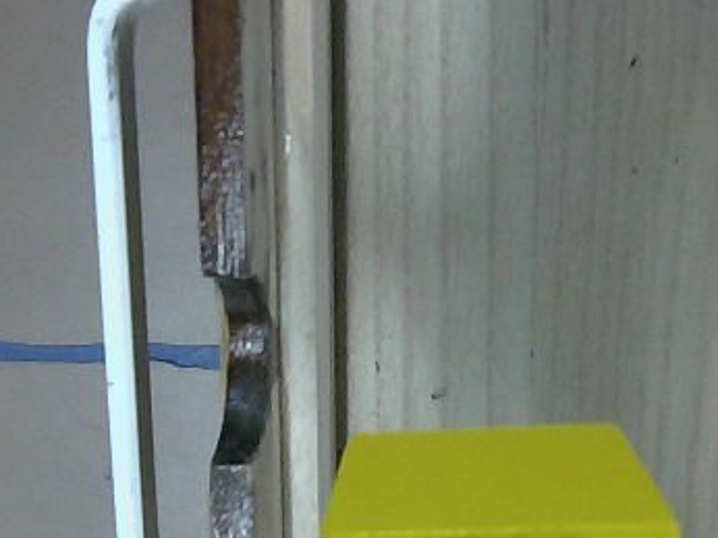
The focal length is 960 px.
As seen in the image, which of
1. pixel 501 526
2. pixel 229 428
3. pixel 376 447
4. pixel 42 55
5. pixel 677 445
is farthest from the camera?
pixel 42 55

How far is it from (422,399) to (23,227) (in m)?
0.205

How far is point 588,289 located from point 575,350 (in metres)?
0.018

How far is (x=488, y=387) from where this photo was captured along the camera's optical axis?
0.890ft

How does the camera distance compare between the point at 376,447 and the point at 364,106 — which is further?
the point at 364,106

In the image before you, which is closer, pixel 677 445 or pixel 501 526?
pixel 501 526

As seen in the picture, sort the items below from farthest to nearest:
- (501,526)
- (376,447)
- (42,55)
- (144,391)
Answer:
(42,55)
(144,391)
(376,447)
(501,526)

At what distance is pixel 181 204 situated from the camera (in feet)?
1.292

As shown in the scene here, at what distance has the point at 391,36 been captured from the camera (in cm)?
25.3

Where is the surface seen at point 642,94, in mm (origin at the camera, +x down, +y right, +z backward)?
(-47, 76, -253)

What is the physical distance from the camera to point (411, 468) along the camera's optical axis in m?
0.158

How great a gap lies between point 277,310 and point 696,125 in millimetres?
123

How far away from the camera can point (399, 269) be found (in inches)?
10.45

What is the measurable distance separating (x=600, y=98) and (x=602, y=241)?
0.127 feet

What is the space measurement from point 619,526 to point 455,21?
0.525 feet

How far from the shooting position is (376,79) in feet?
0.839

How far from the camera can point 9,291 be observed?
1.323 feet

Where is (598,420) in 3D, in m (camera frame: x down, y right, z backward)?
(0.043, 0.069, -0.272)

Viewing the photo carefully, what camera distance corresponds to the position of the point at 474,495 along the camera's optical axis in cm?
14.3

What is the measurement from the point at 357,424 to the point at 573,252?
0.078 meters

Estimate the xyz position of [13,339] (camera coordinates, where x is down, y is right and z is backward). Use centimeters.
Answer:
(2.9, -14.2, -40.7)

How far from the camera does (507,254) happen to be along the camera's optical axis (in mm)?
263
